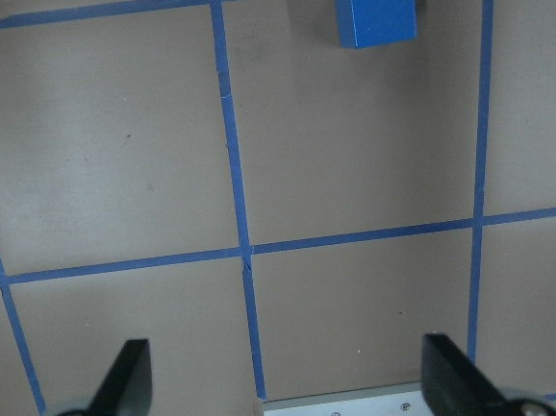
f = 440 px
<question>Vertically, in the tool's frame, how far is it from the tool tip's line to the blue block at column 375, row 8?
Options: 177 millimetres down | 177 millimetres up</question>
<answer>177 millimetres up</answer>
<question>Am I to the right of the blue block at column 375, row 8, meaning I should slide left?
Options: No | Yes</question>
<answer>No</answer>
<question>Along the approach axis, how far is the blue block at column 375, row 8 ahead of the jaws?
Options: 198 millimetres | 69 millimetres | 98 millimetres | 140 millimetres</question>
<answer>198 millimetres</answer>
